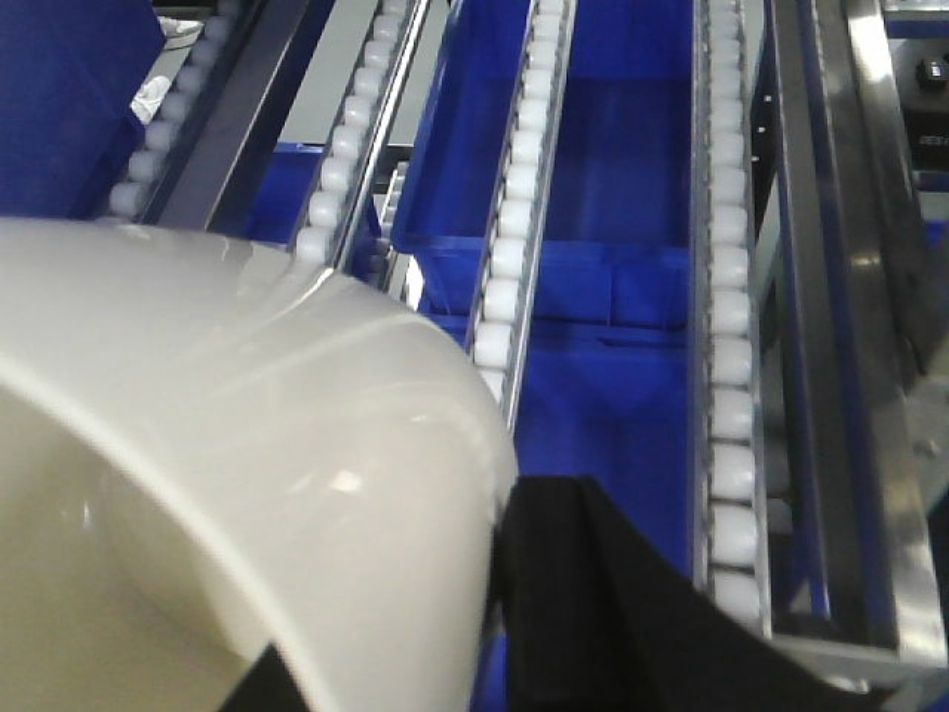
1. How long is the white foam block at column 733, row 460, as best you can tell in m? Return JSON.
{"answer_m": 0.031}
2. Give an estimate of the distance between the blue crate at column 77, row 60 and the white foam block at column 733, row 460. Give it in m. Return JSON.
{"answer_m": 0.529}
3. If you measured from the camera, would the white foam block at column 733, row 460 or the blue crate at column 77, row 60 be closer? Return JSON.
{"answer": "white foam block"}
